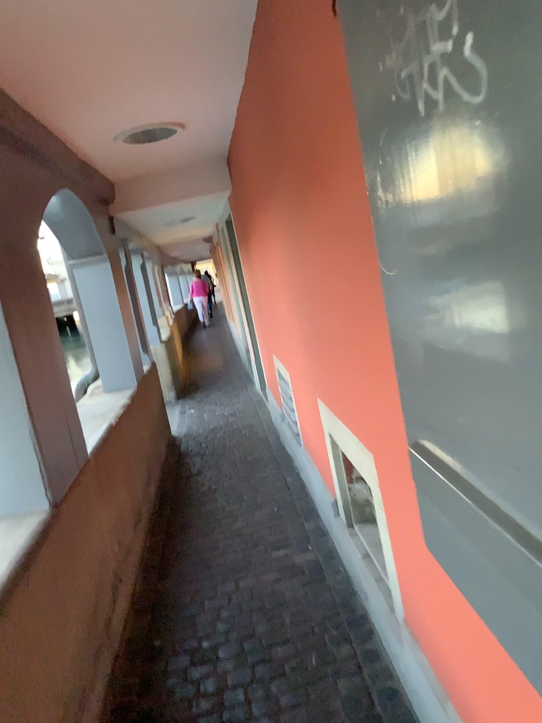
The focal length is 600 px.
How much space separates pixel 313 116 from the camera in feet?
4.92

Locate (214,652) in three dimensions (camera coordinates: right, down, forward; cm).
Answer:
(-21, 112, 224)

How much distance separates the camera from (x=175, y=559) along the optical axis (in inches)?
123

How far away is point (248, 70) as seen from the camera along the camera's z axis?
2520 mm

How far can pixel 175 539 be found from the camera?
337cm

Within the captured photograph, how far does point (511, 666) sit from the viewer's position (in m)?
0.99

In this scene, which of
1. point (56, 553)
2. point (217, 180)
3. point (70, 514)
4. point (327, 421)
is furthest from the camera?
point (217, 180)

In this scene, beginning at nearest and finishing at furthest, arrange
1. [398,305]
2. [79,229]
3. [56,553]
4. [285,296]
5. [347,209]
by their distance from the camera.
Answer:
[398,305] < [347,209] < [56,553] < [285,296] < [79,229]

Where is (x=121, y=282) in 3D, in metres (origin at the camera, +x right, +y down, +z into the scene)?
(-1.09, -0.52, 4.41)

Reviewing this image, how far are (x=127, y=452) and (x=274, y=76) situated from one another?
90.6 inches

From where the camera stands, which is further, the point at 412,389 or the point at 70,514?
the point at 70,514

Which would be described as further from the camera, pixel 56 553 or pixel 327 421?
pixel 327 421

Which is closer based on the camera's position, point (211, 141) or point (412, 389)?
point (412, 389)

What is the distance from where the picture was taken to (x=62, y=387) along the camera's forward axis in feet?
7.93

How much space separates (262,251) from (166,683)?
6.39 ft

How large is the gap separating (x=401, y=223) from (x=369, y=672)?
1.67 meters

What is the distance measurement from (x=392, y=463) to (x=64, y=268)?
329 centimetres

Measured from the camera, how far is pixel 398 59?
0.74m

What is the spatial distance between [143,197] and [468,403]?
440cm

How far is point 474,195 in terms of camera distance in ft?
2.00

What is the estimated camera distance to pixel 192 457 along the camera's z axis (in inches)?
187

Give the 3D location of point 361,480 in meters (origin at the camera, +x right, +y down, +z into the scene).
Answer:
(0.36, 0.50, 2.35)

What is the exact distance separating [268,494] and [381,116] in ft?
10.2
